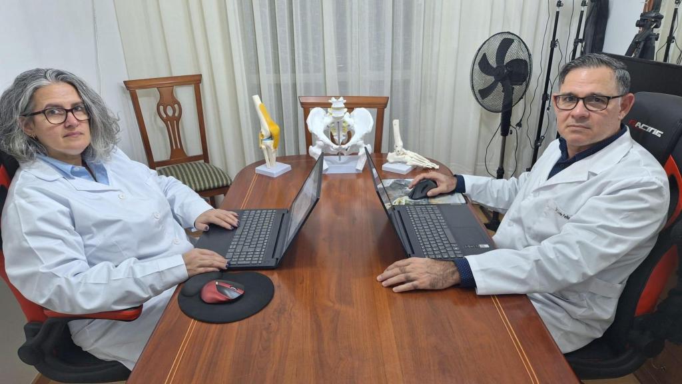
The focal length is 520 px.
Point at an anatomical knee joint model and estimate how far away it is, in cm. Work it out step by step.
Location: (266, 133)
Edge pixels: (257, 95), (274, 165)
Size in the image = sqrt((274 - 257)^2 + (165 - 95)^2) = 72 px
True size: about 26.3 cm
Depth = focal length * true size / size in the image = 520 * 26.3 / 72 = 189.9 cm
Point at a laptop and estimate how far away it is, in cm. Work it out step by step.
Location: (433, 226)
Edge pixels: (374, 188), (494, 248)
Size in the image = sqrt((494 - 374)^2 + (248 - 188)^2) = 134 px
True size: about 36.3 cm
Depth = focal length * true size / size in the image = 520 * 36.3 / 134 = 140.9 cm
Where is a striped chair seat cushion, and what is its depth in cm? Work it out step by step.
Location: (197, 175)
Edge pixels: (157, 169), (231, 181)
Size in the image = sqrt((231 - 157)^2 + (181 - 169)^2) = 75 px
True size: about 36.1 cm
Depth = focal length * true size / size in the image = 520 * 36.1 / 75 = 250.3 cm
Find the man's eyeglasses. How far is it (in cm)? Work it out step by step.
Location: (587, 102)
Edge pixels: (555, 103), (627, 93)
Size in the image = sqrt((627 - 555)^2 + (103 - 93)^2) = 73 px
True size: about 19.4 cm
Depth = focal length * true size / size in the image = 520 * 19.4 / 73 = 138.2 cm
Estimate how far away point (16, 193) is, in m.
1.253
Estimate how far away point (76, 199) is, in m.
1.331
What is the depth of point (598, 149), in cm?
140.5
